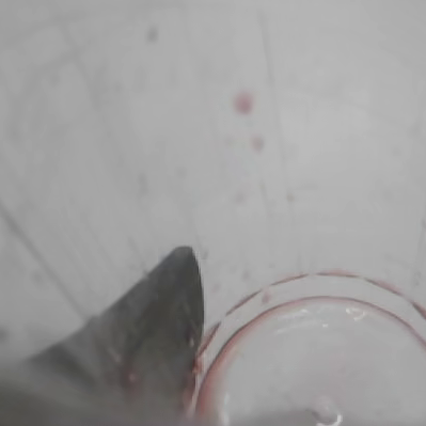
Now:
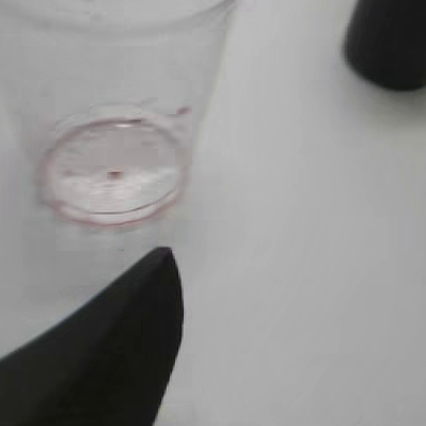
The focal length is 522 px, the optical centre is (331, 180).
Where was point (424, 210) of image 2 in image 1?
out of view
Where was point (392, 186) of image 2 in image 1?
out of view
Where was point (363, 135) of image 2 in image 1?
out of view
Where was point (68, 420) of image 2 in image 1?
on the gripper
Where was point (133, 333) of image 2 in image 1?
on the gripper
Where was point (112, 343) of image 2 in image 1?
on the gripper
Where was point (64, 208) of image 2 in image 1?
out of view
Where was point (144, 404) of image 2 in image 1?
on the gripper
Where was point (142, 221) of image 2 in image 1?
out of view
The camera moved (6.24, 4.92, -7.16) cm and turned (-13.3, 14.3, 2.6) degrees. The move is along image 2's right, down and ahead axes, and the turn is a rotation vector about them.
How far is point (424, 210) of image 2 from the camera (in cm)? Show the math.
Same point in image 1: out of view, so can't triangulate
Depth by eye ≈ 23.0 cm
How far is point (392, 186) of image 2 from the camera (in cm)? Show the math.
Same point in image 1: out of view, so can't triangulate
Depth by eye ≈ 23.4 cm
